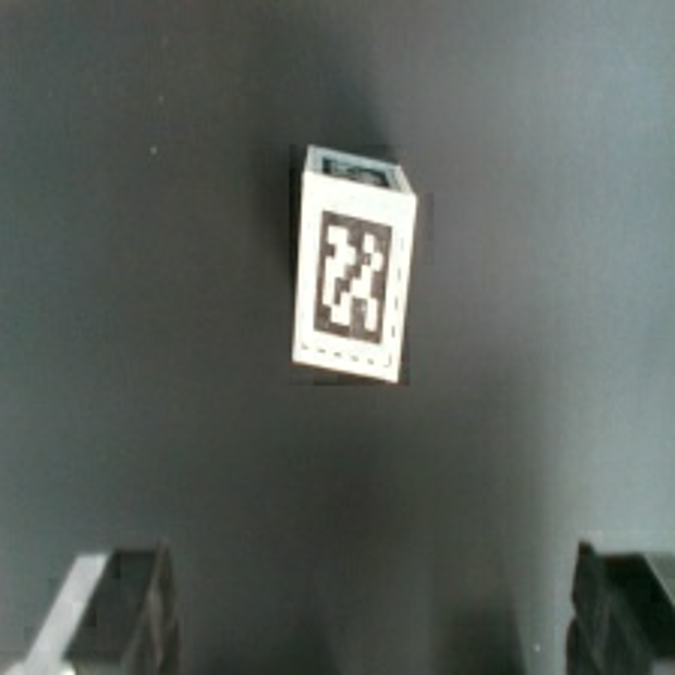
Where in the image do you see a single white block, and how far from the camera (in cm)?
(357, 266), 13.1 cm

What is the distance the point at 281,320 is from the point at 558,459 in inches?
4.21

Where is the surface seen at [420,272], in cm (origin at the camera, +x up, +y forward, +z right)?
(1.1, 16.3, 2.7)

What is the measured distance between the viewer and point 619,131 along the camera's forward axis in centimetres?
15.6

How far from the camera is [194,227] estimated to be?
0.157 meters

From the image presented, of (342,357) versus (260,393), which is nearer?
(342,357)

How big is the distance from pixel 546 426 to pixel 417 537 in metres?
0.053

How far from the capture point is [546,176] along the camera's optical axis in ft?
0.519

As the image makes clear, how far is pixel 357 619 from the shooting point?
0.621 ft

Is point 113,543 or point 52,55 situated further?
point 113,543

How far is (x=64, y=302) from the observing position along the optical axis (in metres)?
0.160

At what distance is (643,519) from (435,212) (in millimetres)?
109

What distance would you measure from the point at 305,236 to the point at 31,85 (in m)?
0.092

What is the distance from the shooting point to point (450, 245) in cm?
16.1

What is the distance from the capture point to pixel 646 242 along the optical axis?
0.164 m

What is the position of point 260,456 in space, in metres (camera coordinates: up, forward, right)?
(-0.026, 0.174, -0.030)

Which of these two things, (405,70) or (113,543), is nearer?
(405,70)

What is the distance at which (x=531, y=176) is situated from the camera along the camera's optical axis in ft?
0.519
